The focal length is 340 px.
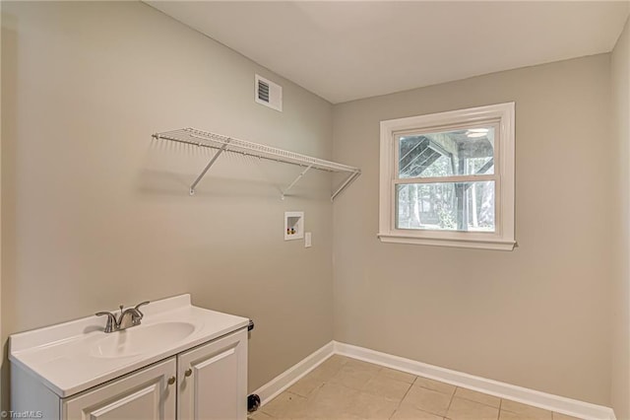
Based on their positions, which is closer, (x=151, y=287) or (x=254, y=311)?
(x=151, y=287)

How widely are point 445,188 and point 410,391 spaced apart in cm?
165

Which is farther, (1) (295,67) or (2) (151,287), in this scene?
(1) (295,67)

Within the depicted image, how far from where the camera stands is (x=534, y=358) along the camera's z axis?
2.47 m

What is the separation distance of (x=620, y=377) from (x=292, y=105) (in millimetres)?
2848

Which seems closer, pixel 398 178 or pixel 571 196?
pixel 571 196

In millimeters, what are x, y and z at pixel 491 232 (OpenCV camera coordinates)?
(1390, 174, 2643)

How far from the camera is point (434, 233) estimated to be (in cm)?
285

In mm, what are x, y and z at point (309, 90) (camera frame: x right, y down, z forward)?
(-48, -1058, 2971)

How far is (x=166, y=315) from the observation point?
70.3 inches

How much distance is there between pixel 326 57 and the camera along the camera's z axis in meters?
2.36

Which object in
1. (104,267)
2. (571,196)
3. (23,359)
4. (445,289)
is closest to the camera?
(23,359)

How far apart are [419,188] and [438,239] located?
1.57 ft

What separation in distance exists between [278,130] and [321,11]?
976mm

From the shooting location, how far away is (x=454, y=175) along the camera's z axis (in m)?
2.81

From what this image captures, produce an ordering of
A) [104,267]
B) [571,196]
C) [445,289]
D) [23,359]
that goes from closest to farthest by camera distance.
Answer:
[23,359] → [104,267] → [571,196] → [445,289]

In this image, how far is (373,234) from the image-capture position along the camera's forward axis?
3.14 metres

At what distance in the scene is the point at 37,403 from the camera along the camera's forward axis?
3.75 feet

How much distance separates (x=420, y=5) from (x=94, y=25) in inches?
62.5

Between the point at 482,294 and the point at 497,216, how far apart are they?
62 centimetres

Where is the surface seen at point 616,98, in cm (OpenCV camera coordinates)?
(186, -69, 207)

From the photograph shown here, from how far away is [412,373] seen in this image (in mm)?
2896

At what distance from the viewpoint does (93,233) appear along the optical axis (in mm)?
1521
